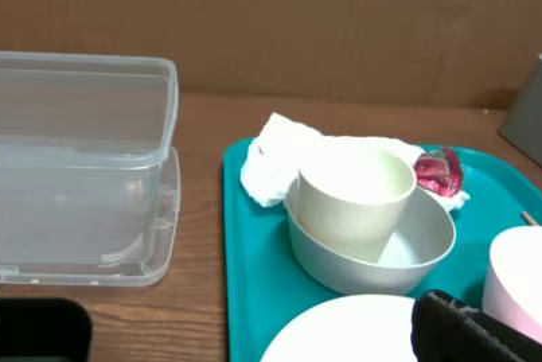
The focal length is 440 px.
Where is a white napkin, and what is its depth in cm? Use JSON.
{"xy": [284, 140], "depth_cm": 44.8}
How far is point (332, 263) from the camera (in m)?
0.286
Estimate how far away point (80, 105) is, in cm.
43.3
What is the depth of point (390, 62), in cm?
59.5
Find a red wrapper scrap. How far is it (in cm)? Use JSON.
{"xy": [437, 167], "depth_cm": 40.4}
